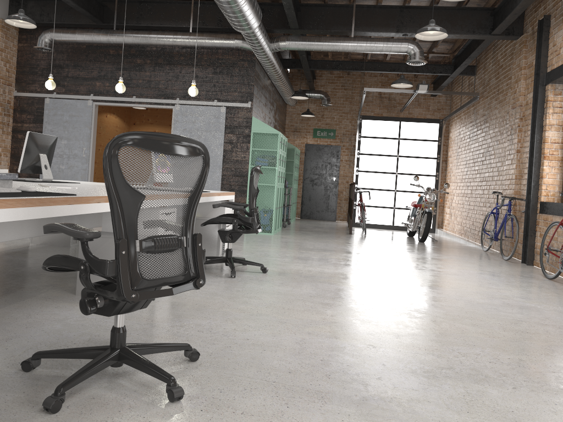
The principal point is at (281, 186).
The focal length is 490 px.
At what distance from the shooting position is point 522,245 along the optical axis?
23.3ft

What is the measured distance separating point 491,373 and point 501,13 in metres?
6.67

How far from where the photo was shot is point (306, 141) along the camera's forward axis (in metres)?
13.6

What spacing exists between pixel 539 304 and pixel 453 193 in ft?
26.5

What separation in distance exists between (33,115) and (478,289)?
830 centimetres

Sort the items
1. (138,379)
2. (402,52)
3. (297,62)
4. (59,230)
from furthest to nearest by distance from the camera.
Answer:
(297,62)
(402,52)
(138,379)
(59,230)

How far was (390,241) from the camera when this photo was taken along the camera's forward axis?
30.0 feet

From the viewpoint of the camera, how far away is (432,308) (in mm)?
3890

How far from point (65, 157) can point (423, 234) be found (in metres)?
6.91

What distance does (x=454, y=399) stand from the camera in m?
2.17

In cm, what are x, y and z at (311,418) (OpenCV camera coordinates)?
(12, 91, 190)

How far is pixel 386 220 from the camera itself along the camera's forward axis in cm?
1336

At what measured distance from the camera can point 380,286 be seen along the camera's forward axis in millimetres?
4642

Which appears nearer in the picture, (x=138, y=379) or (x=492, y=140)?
(x=138, y=379)

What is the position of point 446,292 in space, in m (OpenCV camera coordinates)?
(1.55, 1.00, 4.59)

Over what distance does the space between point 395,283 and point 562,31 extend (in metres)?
4.32

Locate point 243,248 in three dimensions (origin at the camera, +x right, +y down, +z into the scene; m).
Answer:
(-0.52, 0.85, 6.65)

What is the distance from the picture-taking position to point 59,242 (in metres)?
5.80

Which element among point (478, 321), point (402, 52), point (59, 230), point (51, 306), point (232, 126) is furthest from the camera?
point (232, 126)

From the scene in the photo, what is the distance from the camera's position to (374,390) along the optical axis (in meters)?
2.21

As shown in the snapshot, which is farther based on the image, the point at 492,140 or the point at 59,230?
the point at 492,140

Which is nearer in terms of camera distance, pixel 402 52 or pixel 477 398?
pixel 477 398

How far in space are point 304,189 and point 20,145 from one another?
715 centimetres
